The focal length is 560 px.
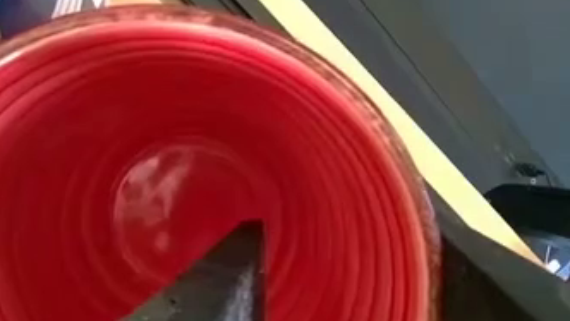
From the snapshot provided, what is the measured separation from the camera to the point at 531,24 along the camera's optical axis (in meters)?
0.827

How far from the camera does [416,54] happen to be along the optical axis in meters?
0.605

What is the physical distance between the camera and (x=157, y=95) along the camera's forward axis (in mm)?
109

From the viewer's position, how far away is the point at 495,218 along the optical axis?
23.2cm

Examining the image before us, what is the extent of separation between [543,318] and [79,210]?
0.313 ft

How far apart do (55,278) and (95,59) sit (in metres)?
0.052

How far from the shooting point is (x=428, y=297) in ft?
0.296

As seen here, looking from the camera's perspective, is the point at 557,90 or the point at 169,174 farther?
the point at 557,90

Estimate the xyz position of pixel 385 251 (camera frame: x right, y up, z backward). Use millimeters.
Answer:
(18, -16, -99)

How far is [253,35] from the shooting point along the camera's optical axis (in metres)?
0.084

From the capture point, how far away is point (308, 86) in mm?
87

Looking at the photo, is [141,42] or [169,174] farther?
[169,174]

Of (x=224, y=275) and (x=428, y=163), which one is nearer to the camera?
(x=224, y=275)

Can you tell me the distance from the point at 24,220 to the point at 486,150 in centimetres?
57.4

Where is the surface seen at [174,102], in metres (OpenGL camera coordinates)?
(-0.022, 0.012, -0.112)

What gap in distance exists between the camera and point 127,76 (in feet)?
0.325

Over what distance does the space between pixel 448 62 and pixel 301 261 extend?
0.537m

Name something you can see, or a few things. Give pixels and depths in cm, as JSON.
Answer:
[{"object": "ribbed red mug", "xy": [139, 225], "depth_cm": 13.6}]
